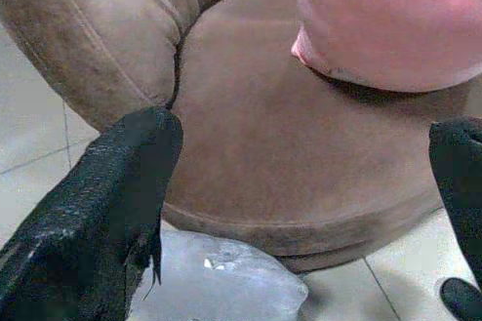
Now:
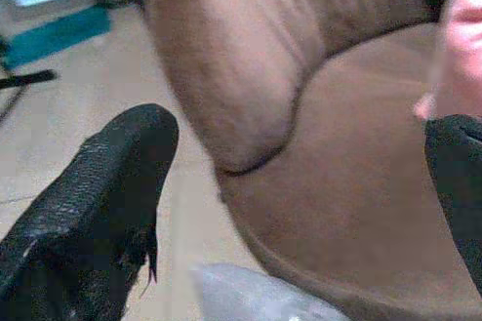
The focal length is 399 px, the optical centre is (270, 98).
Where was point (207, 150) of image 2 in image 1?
[88, 122]
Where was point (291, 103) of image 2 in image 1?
[172, 60]
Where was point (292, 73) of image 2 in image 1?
[168, 30]
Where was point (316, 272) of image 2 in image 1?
[221, 216]
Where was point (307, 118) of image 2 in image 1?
[191, 72]
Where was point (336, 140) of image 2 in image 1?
[221, 89]
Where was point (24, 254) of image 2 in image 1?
on the gripper
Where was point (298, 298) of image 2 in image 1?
[208, 243]
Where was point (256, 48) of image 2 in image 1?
[122, 6]
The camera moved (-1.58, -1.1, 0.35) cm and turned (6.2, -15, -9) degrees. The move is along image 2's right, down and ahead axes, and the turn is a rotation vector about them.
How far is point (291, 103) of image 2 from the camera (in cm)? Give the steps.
Same point in image 1: (172, 60)
Lens distortion: small
With the camera's turn undone = (172, 60) rotated by (-6.2, 15, 9) degrees = (282, 98)
Disparity in x = 282 − 291 = -9 px, too small to triangulate
Depth ≈ 66.1 cm
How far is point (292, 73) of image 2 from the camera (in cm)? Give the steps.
Same point in image 1: (168, 30)
Lens distortion: small
With the camera's turn undone = (168, 30) rotated by (-6.2, 15, 9) degrees = (283, 69)
Disparity in x = 283 − 292 = -9 px, too small to triangulate
Depth ≈ 67.5 cm
